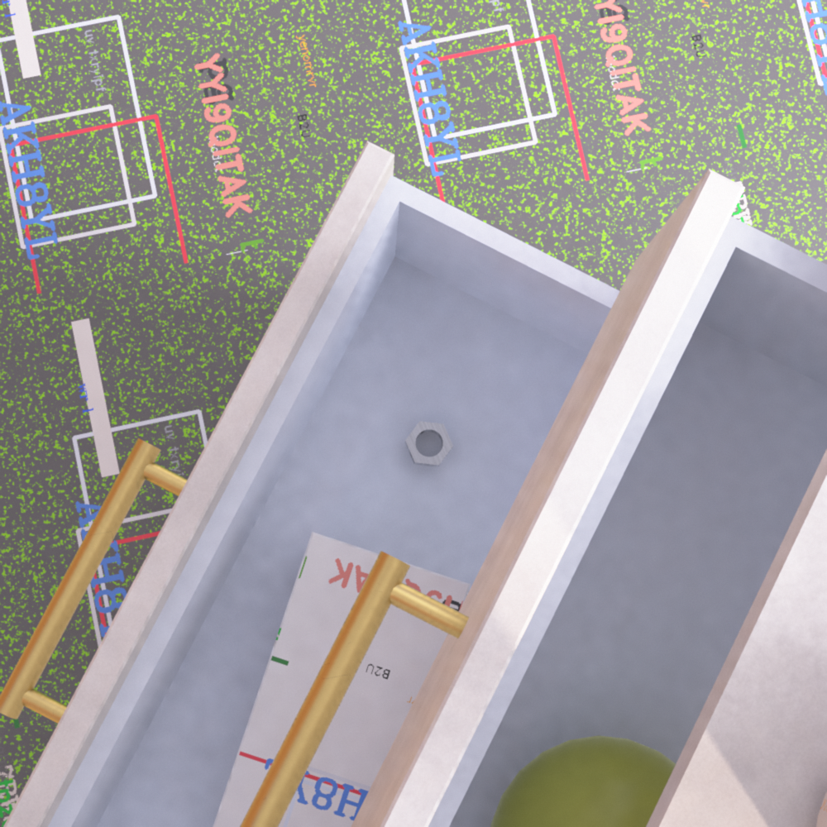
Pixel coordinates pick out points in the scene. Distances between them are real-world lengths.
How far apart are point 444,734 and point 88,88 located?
58.6 centimetres

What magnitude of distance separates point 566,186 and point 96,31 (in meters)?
0.291

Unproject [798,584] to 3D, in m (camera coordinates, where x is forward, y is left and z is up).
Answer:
(0.436, -0.107, -0.047)

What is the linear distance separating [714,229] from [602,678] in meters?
0.189

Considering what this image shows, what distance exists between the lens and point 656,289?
0.461 meters

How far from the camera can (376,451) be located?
2.401 feet

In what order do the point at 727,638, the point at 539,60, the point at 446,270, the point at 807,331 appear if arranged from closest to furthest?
1. the point at 807,331
2. the point at 727,638
3. the point at 446,270
4. the point at 539,60

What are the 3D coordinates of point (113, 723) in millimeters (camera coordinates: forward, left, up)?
(612, 117, -121)

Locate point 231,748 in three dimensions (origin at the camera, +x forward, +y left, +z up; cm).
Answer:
(71.4, 8.3, -15.2)

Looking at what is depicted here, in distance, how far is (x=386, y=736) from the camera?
0.650 meters

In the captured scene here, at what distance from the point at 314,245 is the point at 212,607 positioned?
197mm

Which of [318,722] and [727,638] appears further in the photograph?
[727,638]

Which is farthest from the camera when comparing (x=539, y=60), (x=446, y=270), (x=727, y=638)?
(x=539, y=60)

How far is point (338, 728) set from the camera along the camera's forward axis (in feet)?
2.133

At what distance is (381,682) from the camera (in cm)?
65.3

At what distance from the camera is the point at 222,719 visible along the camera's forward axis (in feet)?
2.347

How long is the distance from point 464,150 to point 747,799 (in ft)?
1.836

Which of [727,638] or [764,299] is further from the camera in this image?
[727,638]

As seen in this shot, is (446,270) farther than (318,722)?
Yes

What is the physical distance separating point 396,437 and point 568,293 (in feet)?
0.418

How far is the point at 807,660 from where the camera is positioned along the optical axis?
1.421 ft

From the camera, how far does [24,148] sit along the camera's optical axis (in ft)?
2.995

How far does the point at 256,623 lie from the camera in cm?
72.1
